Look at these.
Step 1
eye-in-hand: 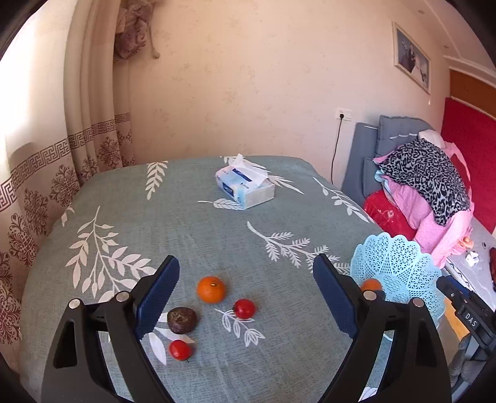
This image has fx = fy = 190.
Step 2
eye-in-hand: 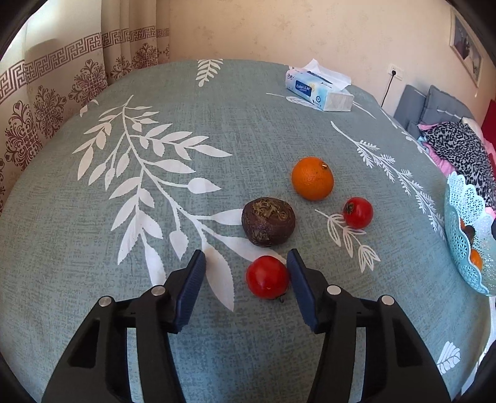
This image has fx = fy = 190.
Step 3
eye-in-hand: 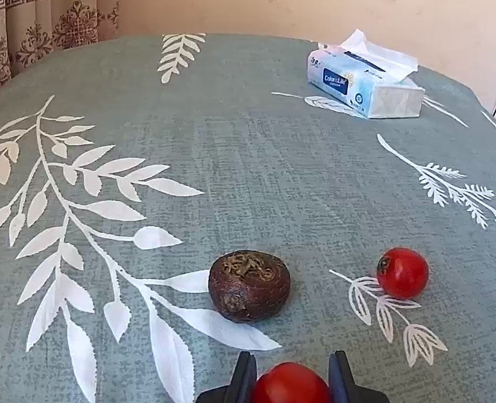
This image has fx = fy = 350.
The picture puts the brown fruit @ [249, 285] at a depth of 6.1 inches.
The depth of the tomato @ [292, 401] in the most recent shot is 3.6 inches.
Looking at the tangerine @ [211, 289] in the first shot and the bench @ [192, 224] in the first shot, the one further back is the bench.
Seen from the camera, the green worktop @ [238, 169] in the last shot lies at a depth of 10.5 inches.
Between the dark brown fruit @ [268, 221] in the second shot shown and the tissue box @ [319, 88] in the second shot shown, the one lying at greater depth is the tissue box.
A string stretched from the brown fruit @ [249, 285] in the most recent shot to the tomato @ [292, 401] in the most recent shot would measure 2.7 inches.
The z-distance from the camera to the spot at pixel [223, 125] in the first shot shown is 43.9 inches.
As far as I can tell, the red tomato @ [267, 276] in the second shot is 4.1 inches from the camera.
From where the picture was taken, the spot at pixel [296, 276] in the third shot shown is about 7.4 inches away.
